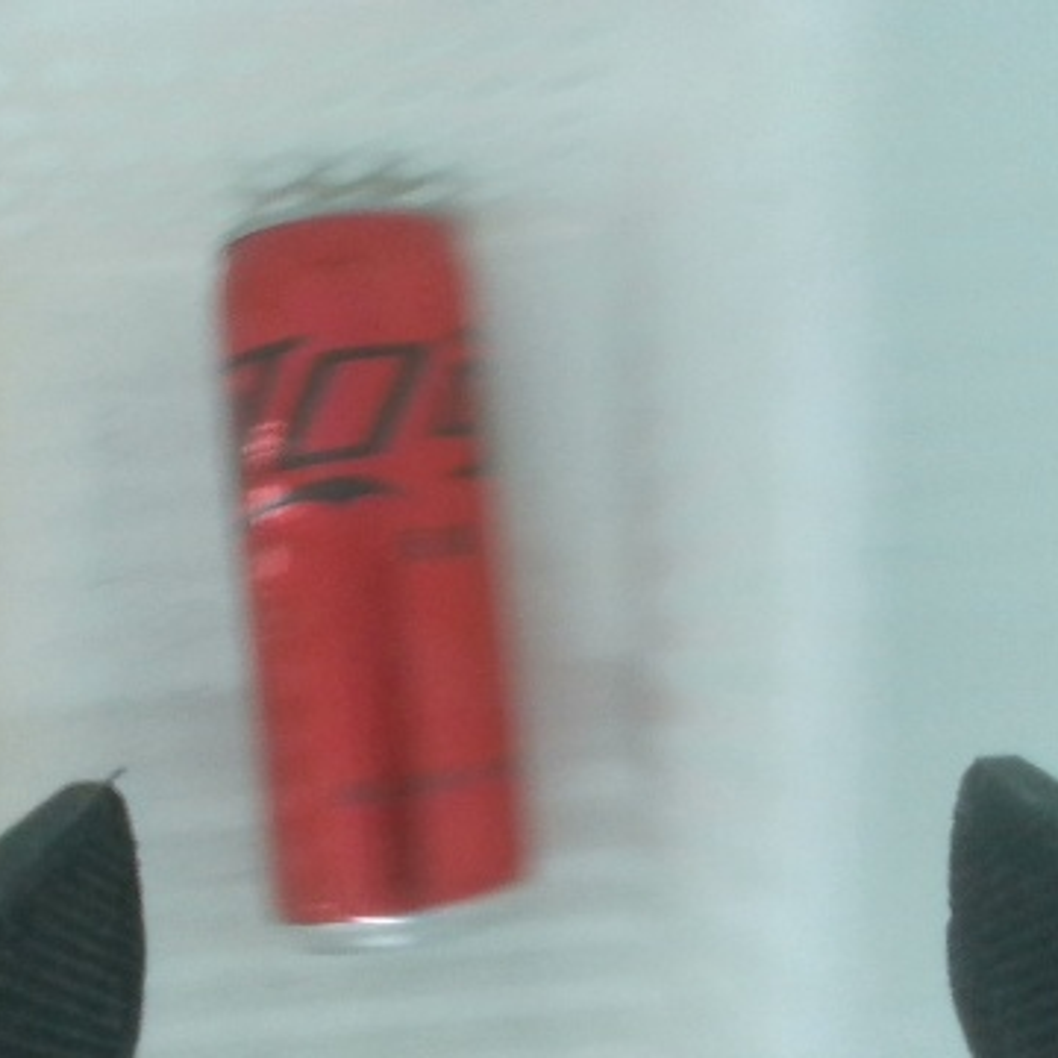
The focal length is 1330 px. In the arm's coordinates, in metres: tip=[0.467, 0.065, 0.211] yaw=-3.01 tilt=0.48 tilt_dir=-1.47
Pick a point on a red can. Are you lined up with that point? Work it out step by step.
Red can: pixel (386, 703)
Spot straight below the gripper: (525, 749)
Error right in the picture ≈ -0.025 m
Error up in the picture ≈ 0.010 m
Picture right, in the arm's axes = (cos(yaw), sin(yaw)) = (cos(-3.01), sin(-3.01)) = (-0.991, -0.131)
Picture up, in the arm's axes = (-sin(yaw), cos(yaw)) = (0.131, -0.991)
Move = error right · picture right + error up · picture up = -0.025 · (-0.991, -0.131) + 0.010 · (0.131, -0.991) = (0.026, -0.007) m
New position = tip + move = (0.467, 0.065) + (0.026, -0.007) = (0.493, 0.058) m
Length of the move = √(0.026² + (-0.007)²) = 0.027 m
Lined up (within 0.02 m)? 0.027 ≥ 0.02, so no
